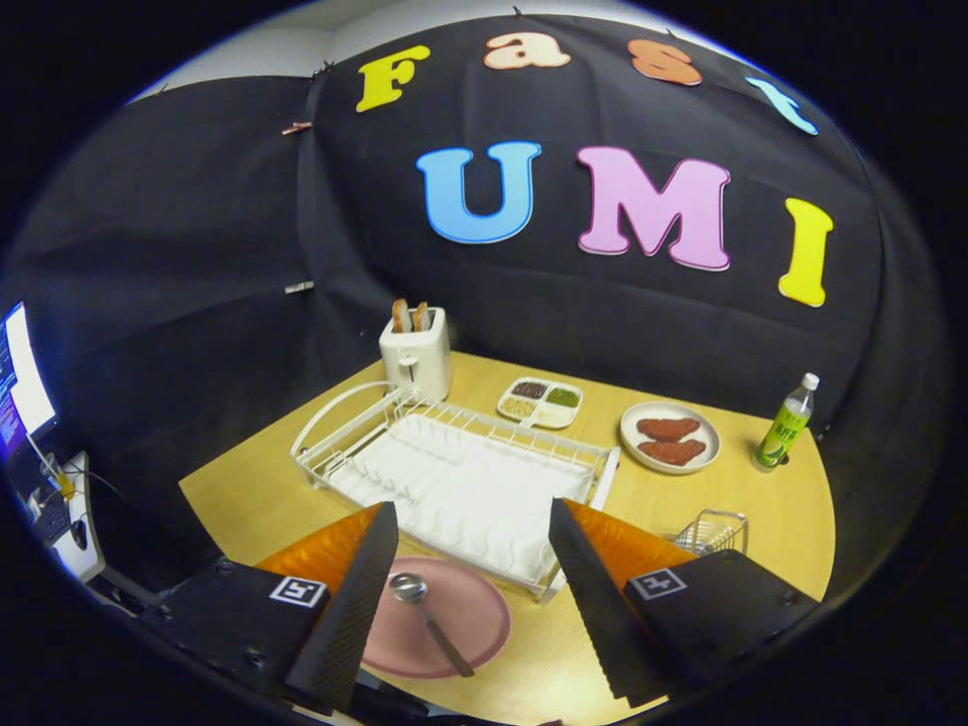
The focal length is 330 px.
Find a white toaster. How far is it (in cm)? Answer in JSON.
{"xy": [413, 351], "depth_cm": 58.4}
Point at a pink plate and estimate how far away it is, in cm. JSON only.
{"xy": [468, 608], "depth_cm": 26.2}
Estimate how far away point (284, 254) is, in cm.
82.5
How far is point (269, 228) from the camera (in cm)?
74.8
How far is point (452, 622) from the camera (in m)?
0.247
